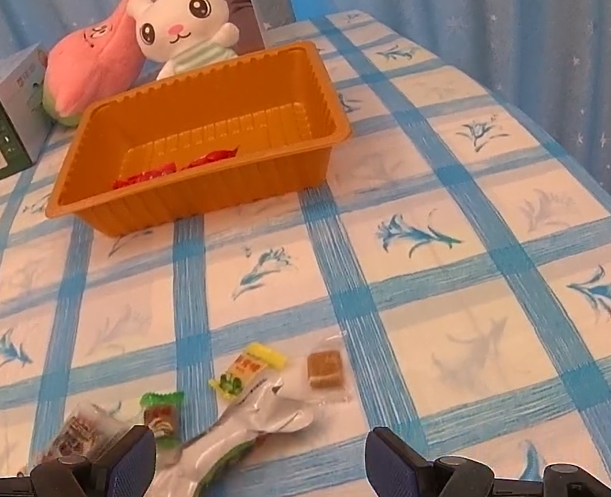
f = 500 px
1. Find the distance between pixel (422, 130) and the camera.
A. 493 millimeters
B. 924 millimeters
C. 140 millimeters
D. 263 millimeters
A. 493 millimeters
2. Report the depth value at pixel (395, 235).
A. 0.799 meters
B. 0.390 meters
B. 0.390 meters
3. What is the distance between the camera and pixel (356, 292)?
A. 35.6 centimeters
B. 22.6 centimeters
A. 35.6 centimeters
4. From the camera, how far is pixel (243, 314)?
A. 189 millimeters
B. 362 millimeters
B. 362 millimeters
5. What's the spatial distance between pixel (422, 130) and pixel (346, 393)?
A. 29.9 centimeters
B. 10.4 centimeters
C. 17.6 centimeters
A. 29.9 centimeters
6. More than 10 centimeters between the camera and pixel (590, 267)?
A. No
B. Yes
B. Yes
